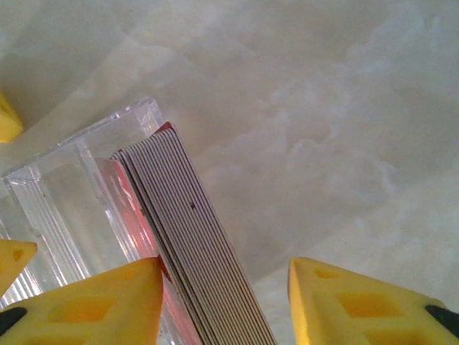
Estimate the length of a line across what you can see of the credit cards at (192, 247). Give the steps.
Real size ≈ 1.8 cm
Edges: (165, 261), (223, 232)
Size in the image = √((223 - 165)² + (261 - 232)²) = 65 px
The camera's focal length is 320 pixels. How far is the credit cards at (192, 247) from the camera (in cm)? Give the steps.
Depth = focal length · real size / size in the image = 320 · 1.8 / 65 = 8.9 cm
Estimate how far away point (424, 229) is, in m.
0.17
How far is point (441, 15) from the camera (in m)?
0.16
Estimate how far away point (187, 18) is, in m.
0.17
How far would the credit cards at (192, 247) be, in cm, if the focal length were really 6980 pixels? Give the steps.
Depth = focal length · real size / size in the image = 6980 · 1.8 / 65 = 193.3 cm
